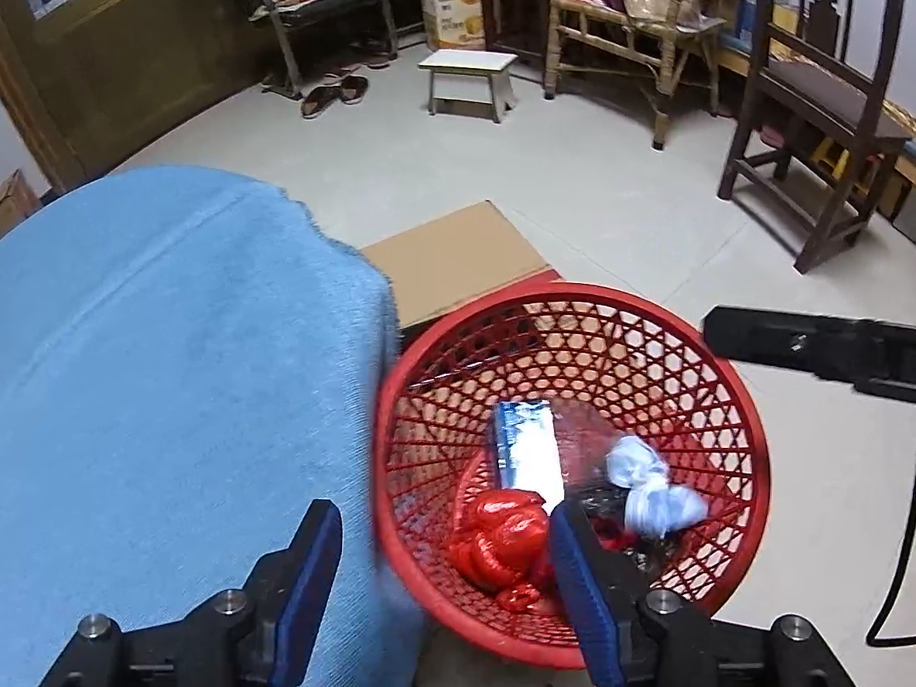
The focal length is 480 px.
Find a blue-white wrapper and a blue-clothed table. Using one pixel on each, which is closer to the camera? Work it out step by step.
Blue-white wrapper: at (524, 451), depth ≈ 33.5 cm
Blue-clothed table: at (134, 401), depth ≈ 24.5 cm
Depths: 24.5 < 33.5
Closer to the camera: blue-clothed table
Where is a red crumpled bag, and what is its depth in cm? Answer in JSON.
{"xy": [505, 540], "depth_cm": 27.4}
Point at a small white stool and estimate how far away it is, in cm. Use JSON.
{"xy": [470, 80], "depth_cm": 138.1}
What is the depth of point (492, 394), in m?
0.36
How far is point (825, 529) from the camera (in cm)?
65.8
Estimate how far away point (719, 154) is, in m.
1.29
